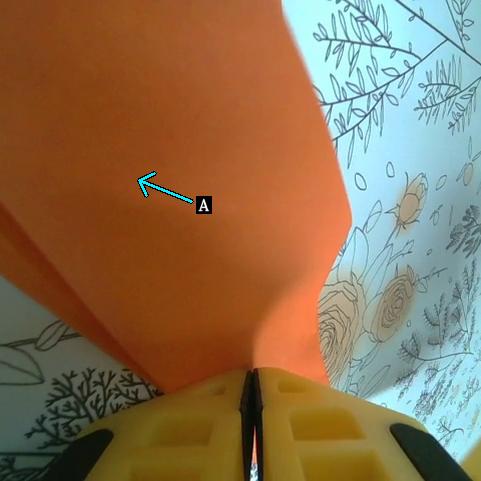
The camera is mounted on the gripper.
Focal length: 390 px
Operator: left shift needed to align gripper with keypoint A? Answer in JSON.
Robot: {"estimate": true}
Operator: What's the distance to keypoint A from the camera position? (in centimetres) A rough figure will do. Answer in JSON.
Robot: {"estimate_cm": 6}
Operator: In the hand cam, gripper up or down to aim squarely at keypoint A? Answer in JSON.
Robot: {"estimate": "up"}
